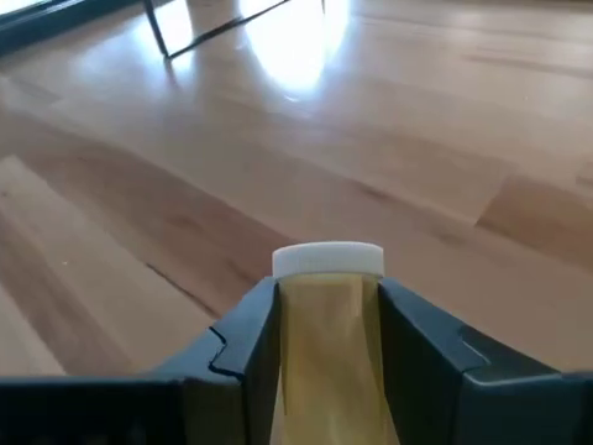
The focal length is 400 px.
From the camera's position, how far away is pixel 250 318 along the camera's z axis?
7.8cm

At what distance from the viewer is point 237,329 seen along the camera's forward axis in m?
0.073

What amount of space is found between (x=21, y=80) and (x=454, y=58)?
35.0 centimetres

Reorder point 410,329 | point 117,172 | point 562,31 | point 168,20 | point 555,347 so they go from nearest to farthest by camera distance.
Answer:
point 410,329 → point 555,347 → point 117,172 → point 562,31 → point 168,20

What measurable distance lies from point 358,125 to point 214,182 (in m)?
0.083

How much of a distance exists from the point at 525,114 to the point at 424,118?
0.049 meters

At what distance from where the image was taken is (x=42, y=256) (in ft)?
0.573

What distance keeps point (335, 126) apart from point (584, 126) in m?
0.120

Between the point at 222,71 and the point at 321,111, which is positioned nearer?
the point at 321,111

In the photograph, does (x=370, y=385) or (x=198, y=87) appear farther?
(x=198, y=87)

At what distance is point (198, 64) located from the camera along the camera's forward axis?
0.309 metres

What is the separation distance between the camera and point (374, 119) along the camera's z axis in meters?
0.218

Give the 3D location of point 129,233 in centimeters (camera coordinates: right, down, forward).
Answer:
(-7.5, 0.5, 17.8)

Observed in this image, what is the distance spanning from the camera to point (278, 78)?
27.2 cm

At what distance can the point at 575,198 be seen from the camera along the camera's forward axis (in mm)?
158

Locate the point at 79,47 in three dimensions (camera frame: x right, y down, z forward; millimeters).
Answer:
(-212, -171, 386)

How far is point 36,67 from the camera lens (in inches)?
14.22

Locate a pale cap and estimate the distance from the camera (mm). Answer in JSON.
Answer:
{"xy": [328, 260], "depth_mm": 92}
